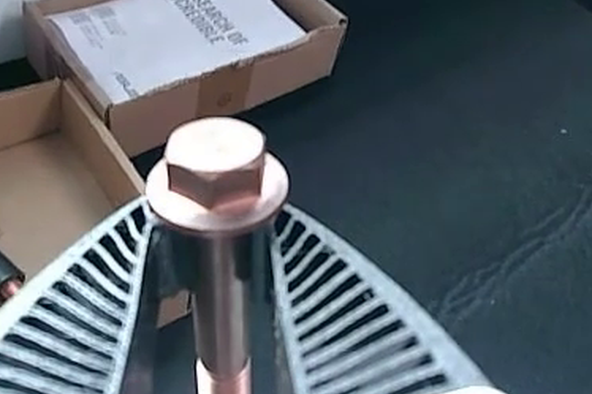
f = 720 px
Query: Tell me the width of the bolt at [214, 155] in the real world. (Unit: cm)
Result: 1.6
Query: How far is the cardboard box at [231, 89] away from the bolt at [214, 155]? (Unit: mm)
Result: 370
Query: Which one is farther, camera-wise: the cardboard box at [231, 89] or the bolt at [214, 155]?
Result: cardboard box
